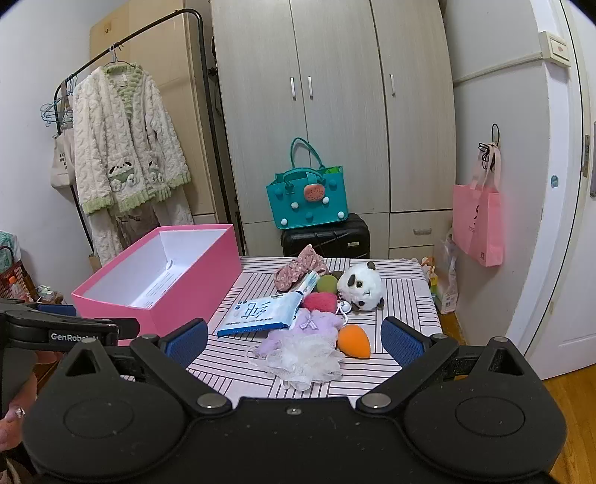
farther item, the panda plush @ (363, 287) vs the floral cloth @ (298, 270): the floral cloth
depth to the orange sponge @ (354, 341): 34 cm
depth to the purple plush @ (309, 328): 36 cm
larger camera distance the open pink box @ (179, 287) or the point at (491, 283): the point at (491, 283)
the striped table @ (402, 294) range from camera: 46 cm
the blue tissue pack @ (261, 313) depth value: 41 cm
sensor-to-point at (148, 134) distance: 103 cm
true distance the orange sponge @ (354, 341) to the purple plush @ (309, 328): 6 cm
